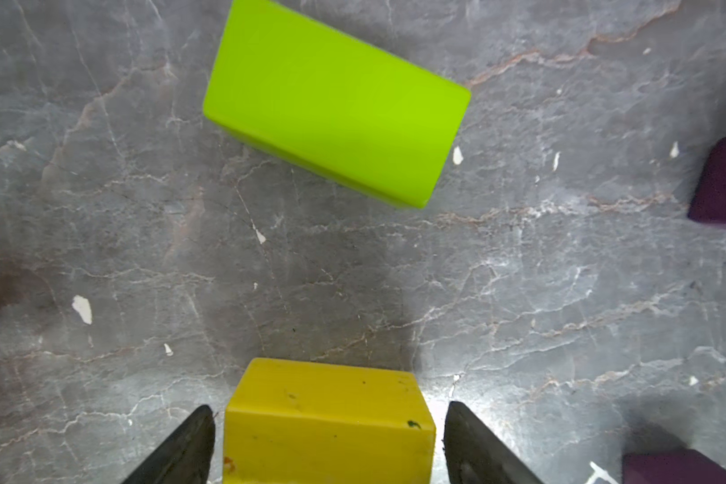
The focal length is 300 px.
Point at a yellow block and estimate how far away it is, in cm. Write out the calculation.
Location: (328, 431)
Endpoints: (224, 430), (432, 451)
Apparent size = √((432 − 224)² + (451 − 430)²) = 209 px
Actual size ≈ 5.4 cm
Distance from the camera = focal length × actual size / apparent size = 300 × 5.4 / 209 = 7.8 cm
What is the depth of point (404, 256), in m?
0.104
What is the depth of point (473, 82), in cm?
9.6
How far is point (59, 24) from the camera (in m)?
0.097
